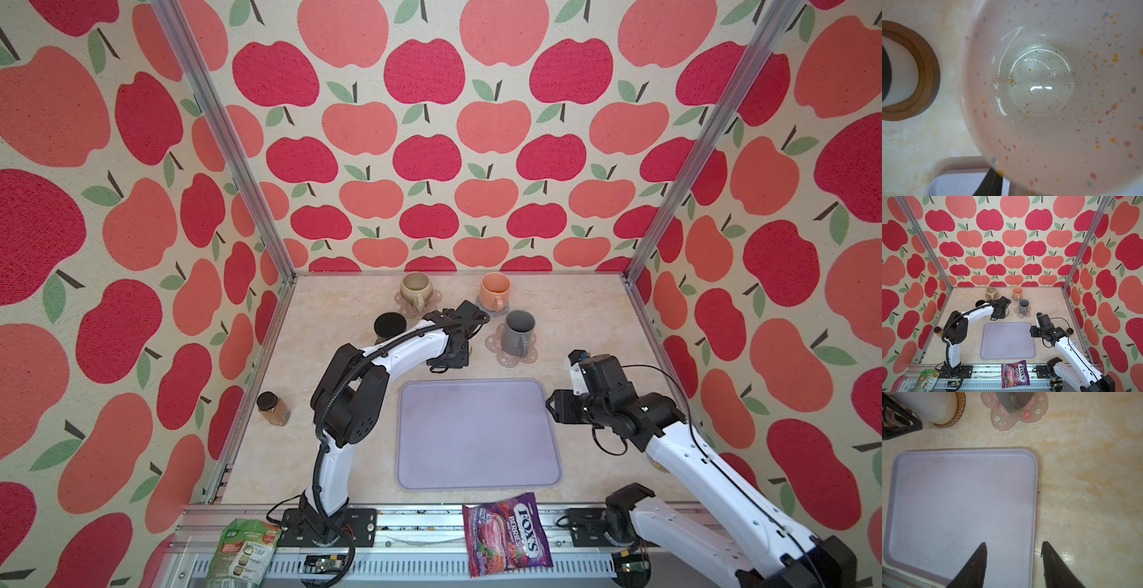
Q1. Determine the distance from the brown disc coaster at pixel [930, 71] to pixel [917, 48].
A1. ~2.8 cm.

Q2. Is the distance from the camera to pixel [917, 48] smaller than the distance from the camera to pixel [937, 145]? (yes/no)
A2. Yes.

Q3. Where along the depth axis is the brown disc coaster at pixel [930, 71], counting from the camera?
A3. ~13.6 cm.

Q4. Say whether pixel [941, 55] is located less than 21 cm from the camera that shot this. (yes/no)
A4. Yes.

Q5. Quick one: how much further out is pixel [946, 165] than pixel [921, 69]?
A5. ~2.3 cm.

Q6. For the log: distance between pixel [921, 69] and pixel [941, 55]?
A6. ~2.8 cm.

